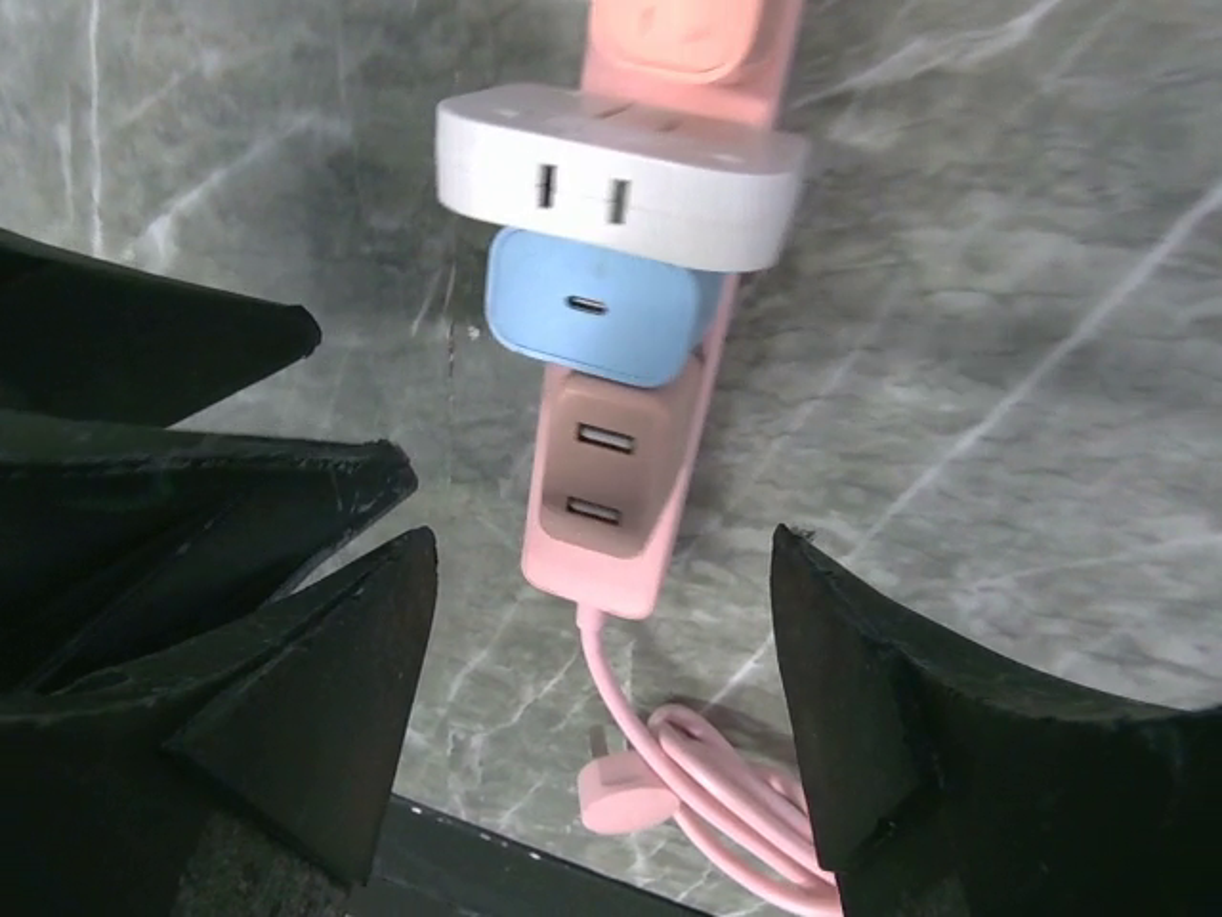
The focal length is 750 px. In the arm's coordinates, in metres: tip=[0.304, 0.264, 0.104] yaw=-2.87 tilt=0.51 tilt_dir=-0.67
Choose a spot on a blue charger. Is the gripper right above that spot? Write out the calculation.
Blue charger: pixel (604, 314)
Going straight down, the gripper lands at: (622, 510)
Gap right in the picture ≈ -0.005 m
Gap up in the picture ≈ 0.042 m
Picture right, in the arm's axes = (cos(yaw), sin(yaw)) = (cos(-2.87), sin(-2.87)) = (-0.963, -0.268)
Picture up, in the arm's axes = (-sin(yaw), cos(yaw)) = (0.268, -0.963)
Move = gap right × picture right + gap up × picture up = -0.005 × (-0.963, -0.268) + 0.042 × (0.268, -0.963) = (0.016, -0.039) m
Target = tip + move = (0.304, 0.264) + (0.016, -0.039) = (0.320, 0.225) m
Length of the move = √(0.016² + (-0.039)²) = 0.042 m
Lined up (within 0.02 m)? 0.042 ≥ 0.02, so no
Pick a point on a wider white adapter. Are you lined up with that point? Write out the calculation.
Wider white adapter: pixel (680, 190)
Going straight down, the gripper lands at: (622, 510)
Gap right in the picture ≈ 0.014 m
Gap up in the picture ≈ 0.068 m
Picture right, in the arm's axes = (cos(yaw), sin(yaw)) = (cos(-2.87), sin(-2.87)) = (-0.963, -0.268)
Picture up, in the arm's axes = (-sin(yaw), cos(yaw)) = (0.268, -0.963)
Move = gap right × picture right + gap up × picture up = 0.014 × (-0.963, -0.268) + 0.068 × (0.268, -0.963) = (0.005, -0.069) m
Target = tip + move = (0.304, 0.264) + (0.005, -0.069) = (0.309, 0.195) m
Length of the move = √(0.005² + (-0.069)²) = 0.069 m
Lined up (within 0.02 m)? 0.069 ≥ 0.02, so no
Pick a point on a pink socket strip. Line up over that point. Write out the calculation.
Pink socket strip: pixel (711, 58)
Going straight down, the gripper lands at: (622, 510)
Gap right in the picture ≈ 0.014 m
Gap up in the picture ≈ 0.086 m
Picture right, in the arm's axes = (cos(yaw), sin(yaw)) = (cos(-2.87), sin(-2.87)) = (-0.963, -0.268)
Picture up, in the arm's axes = (-sin(yaw), cos(yaw)) = (0.268, -0.963)
Move = gap right × picture right + gap up × picture up = 0.014 × (-0.963, -0.268) + 0.086 × (0.268, -0.963) = (0.010, -0.087) m
Target = tip + move = (0.304, 0.264) + (0.010, -0.087) = (0.314, 0.177) m
Length of the move = √(0.010² + (-0.087)²) = 0.088 m
Lined up already (within 0.02 m)? 0.088 ≥ 0.02, so no
